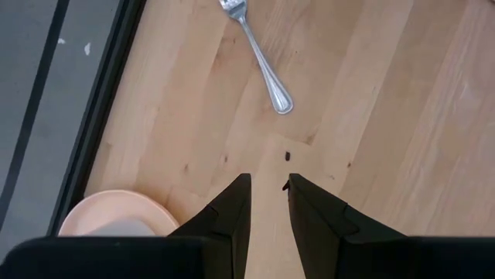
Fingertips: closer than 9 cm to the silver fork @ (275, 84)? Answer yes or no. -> No
